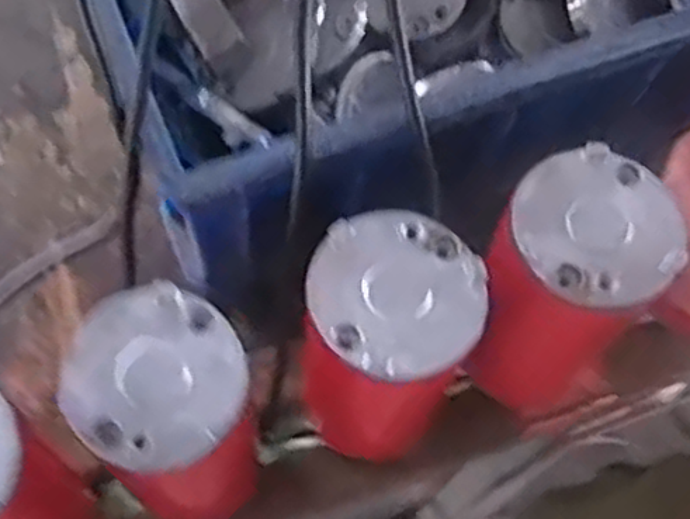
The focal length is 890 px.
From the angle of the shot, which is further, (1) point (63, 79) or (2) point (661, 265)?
(1) point (63, 79)

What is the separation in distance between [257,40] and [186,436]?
0.248 meters

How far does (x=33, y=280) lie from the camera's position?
54.9cm

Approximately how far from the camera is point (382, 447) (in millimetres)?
525

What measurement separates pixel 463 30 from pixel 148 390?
315mm

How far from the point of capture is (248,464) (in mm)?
506

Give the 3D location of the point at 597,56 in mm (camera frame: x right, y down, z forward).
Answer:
(132, -106, 474)

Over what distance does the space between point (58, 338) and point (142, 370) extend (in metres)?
0.209

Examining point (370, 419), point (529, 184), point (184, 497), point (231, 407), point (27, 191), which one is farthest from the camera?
point (27, 191)

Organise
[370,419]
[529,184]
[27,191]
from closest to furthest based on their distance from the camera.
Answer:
[529,184] → [370,419] → [27,191]

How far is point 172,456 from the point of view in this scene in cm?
35.1

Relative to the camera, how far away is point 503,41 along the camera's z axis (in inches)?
21.27

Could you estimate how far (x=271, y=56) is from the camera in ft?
1.675

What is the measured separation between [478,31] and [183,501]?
33.3cm

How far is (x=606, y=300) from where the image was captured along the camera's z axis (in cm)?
39.2

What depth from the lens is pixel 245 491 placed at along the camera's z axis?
50.2cm

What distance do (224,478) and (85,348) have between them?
15.7 centimetres

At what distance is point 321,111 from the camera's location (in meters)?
0.532

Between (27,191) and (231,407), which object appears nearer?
(231,407)

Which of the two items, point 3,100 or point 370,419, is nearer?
point 370,419

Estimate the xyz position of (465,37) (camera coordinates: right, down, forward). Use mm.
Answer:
(75, -138, 558)

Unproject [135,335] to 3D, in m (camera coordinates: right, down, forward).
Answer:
(-0.089, 0.032, 0.374)

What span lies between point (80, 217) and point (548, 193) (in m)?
0.316
